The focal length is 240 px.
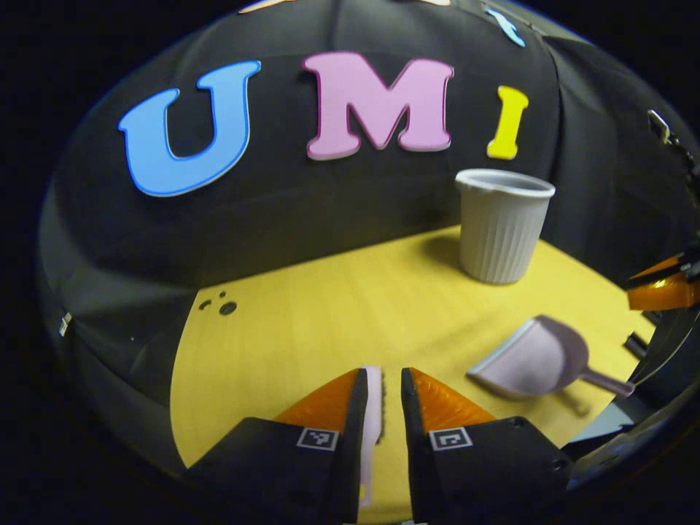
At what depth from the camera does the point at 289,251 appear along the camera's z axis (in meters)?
0.56

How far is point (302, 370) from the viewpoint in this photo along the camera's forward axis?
34.2 cm

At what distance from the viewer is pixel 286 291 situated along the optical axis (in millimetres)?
538

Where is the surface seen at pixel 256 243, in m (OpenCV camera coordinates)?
(-0.220, -0.051, 0.512)

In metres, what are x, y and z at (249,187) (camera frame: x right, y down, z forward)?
(-0.206, -0.170, 0.416)

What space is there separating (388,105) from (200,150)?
1.181ft

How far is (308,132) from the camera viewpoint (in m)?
0.37

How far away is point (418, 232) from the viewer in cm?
61.0

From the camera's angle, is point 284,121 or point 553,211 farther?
point 553,211

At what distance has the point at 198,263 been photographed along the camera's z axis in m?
0.50

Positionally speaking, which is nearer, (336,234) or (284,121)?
(284,121)

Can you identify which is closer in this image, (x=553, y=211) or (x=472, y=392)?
(x=472, y=392)

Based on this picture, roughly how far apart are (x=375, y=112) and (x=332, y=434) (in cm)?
49.6

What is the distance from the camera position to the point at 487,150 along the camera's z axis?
0.46 m

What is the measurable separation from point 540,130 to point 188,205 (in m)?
0.98

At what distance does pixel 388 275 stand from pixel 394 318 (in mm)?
140

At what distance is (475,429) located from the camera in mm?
57
